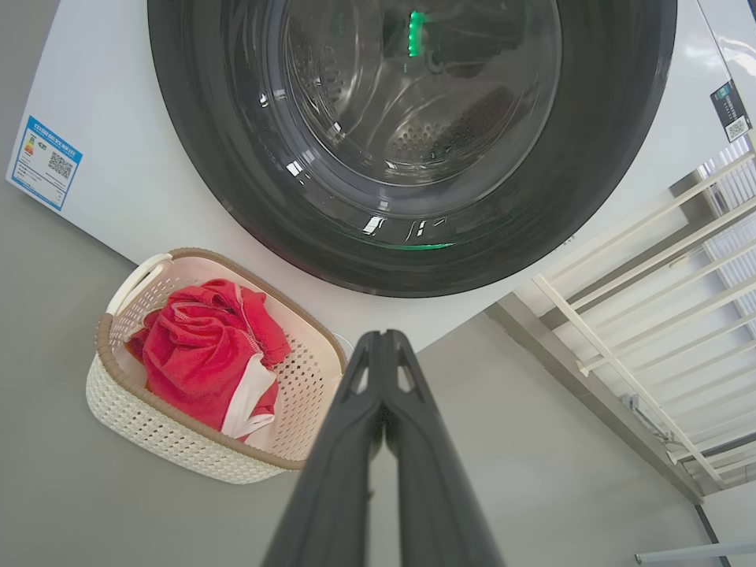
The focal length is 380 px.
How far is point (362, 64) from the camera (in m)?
0.42
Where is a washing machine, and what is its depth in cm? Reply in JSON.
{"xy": [392, 146], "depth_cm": 47.3}
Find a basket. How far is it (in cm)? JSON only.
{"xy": [130, 410], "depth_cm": 40.4}
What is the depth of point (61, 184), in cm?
47.1
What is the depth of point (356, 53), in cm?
41.2
